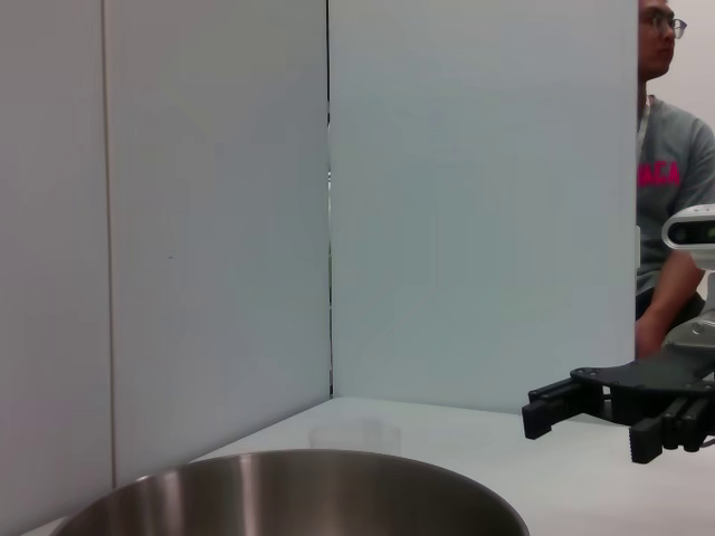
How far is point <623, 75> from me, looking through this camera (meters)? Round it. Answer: Its depth is about 0.79 meters.
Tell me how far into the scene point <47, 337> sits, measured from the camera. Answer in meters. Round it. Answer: It's roughly 0.55 meters from the lens.
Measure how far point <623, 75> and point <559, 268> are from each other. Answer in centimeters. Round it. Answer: Around 23 centimeters.
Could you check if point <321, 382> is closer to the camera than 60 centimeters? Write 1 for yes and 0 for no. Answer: 0
